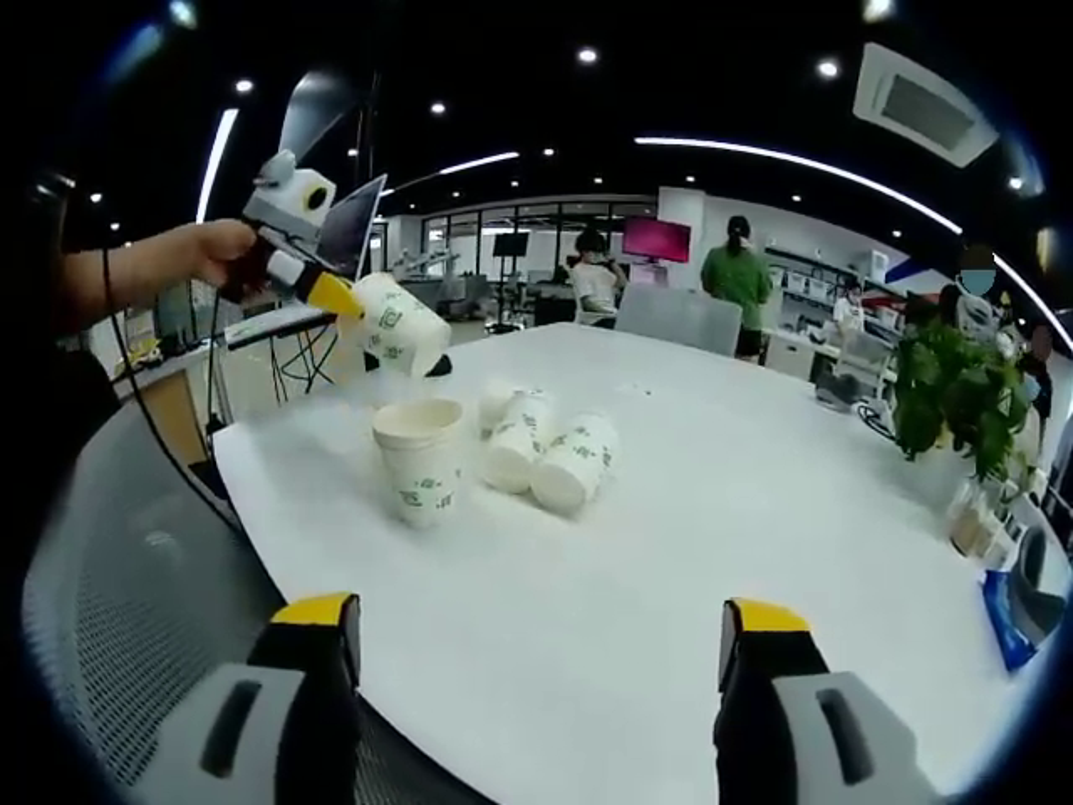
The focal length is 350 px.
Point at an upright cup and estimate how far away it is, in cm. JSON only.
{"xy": [418, 458], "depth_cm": 24.4}
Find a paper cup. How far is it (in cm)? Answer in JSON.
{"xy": [399, 324], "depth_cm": 25.2}
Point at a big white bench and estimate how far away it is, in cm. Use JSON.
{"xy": [704, 554], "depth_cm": 26.3}
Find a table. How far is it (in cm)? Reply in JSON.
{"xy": [704, 502], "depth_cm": 33.0}
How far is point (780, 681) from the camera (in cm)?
4.9
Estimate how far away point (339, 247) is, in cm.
56.7
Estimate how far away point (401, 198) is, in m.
4.885
